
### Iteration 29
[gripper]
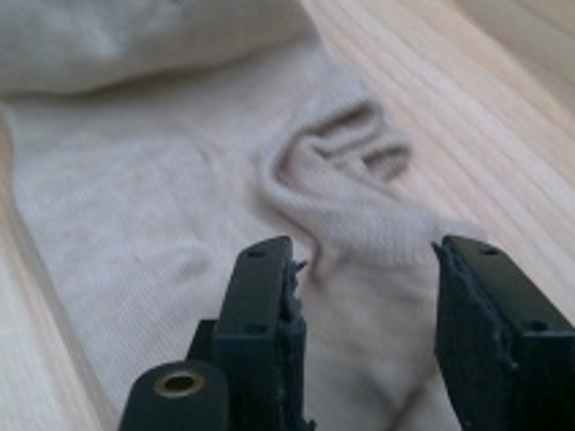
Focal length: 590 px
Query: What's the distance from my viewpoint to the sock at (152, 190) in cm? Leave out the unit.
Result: 13.1
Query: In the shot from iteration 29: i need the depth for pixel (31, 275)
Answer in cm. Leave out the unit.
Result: 13.6
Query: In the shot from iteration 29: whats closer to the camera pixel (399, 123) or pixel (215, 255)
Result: pixel (215, 255)

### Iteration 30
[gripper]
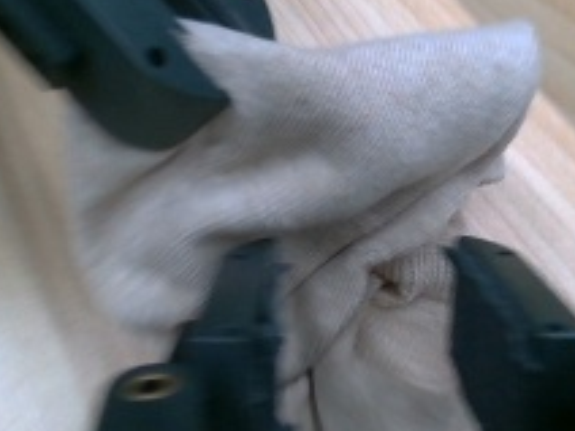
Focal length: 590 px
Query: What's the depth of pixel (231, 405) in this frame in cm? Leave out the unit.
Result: 6.2

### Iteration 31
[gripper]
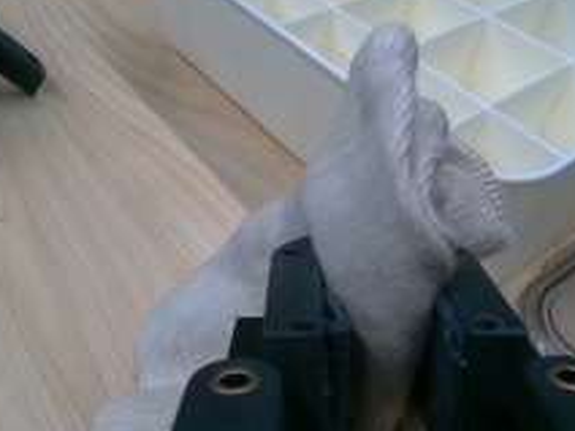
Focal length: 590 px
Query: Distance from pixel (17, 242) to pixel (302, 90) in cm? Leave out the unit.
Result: 15.2
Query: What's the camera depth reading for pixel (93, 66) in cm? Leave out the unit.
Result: 38.7
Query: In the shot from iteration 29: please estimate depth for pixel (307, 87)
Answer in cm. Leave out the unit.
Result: 14.1
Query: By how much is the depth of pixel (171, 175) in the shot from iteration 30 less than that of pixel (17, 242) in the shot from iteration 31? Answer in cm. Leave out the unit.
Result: 19.5

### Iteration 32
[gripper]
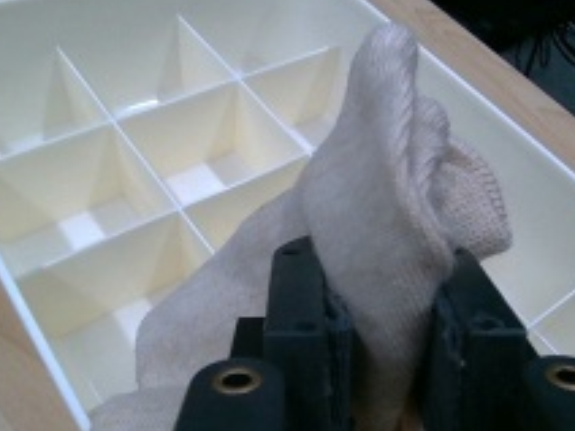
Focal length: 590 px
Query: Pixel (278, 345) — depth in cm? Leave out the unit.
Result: 7.0
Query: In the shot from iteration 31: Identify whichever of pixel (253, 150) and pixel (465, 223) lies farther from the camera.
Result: pixel (253, 150)

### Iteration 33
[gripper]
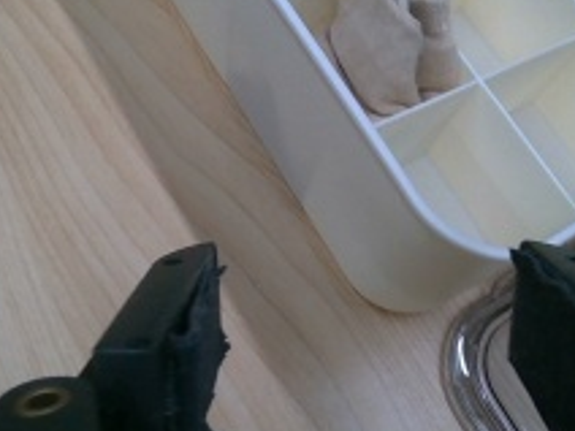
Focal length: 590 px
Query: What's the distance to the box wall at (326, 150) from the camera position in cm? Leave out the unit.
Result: 17.6
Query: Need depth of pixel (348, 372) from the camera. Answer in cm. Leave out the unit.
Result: 20.0
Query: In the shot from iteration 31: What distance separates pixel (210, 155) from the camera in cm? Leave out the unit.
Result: 32.4
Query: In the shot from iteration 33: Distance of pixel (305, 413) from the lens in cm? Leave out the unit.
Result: 19.2
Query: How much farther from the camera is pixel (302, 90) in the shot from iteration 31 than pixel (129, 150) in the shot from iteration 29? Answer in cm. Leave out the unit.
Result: 13.0
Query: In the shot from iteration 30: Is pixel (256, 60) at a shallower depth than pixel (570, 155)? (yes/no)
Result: yes
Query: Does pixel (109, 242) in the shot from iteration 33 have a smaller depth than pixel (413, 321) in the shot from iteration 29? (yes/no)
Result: no
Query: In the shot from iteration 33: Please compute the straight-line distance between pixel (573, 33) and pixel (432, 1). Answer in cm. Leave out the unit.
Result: 7.6
